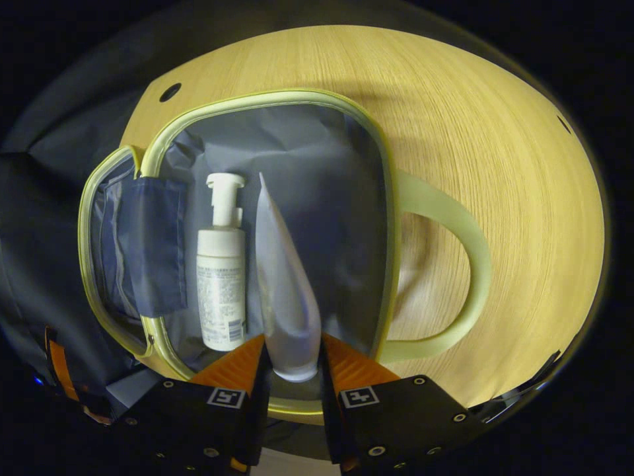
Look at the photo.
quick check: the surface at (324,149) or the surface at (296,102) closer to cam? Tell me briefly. That's the surface at (296,102).
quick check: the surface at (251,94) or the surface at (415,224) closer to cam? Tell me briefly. That's the surface at (251,94).
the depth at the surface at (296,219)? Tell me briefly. I'd estimate 17.2 cm.
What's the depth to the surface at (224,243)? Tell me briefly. It's 15.2 cm away.
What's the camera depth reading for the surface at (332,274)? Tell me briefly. Around 16.7 cm.
